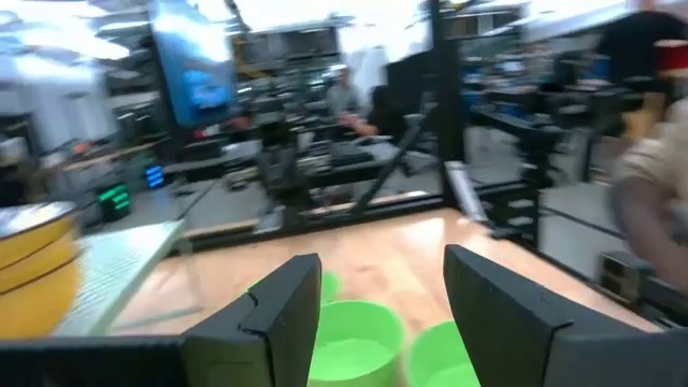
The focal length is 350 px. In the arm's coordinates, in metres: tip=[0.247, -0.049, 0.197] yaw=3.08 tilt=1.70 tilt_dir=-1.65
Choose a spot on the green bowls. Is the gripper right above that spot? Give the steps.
Green bowls: pixel (355, 339)
Going straight down, the gripper lands: below the picture
Gap right in the picture ≈ -0.029 m
Gap up in the picture ≈ 0.242 m
Picture right, in the arm's axes = (cos(yaw), sin(yaw)) = (cos(3.08), sin(3.08)) = (-0.998, 0.062)
Picture up, in the arm's axes = (-sin(yaw), cos(yaw)) = (-0.062, -0.998)
Move = gap right · picture right + gap up · picture up = -0.029 · (-0.998, 0.062) + 0.242 · (-0.062, -0.998) = (0.014, -0.243) m
New position = tip + move = (0.247, -0.049) + (0.014, -0.243) = (0.261, -0.292) m
Distance to move = √(0.014² + (-0.243)²) = 0.243 m
Lined up (within 0.02 m)? 0.243 ≥ 0.02, so no
